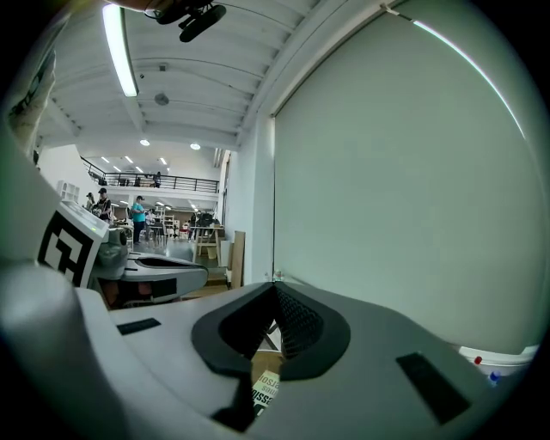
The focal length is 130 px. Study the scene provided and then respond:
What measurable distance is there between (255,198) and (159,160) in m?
7.49

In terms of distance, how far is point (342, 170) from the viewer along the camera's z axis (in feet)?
2.13

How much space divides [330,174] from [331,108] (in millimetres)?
490

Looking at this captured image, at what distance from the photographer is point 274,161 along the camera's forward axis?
1.49 m

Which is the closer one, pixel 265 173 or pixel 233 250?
pixel 265 173

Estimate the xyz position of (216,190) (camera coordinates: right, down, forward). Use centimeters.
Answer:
(-327.8, -154.5, 707.1)

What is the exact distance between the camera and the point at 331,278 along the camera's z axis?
66.6 cm

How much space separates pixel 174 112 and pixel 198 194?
18.674 feet

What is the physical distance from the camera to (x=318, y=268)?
77.2cm

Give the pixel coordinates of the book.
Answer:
[265, 393]

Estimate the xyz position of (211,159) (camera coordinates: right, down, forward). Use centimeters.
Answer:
(-360.0, -336.0, 677.6)

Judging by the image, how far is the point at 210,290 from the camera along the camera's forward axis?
1665 mm

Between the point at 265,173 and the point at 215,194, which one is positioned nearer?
the point at 265,173

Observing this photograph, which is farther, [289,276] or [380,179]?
[289,276]

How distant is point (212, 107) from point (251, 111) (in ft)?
2.25

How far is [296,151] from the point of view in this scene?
1.06 m

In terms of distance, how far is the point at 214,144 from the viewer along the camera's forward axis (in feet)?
7.22

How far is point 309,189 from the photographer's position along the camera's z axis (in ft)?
2.95
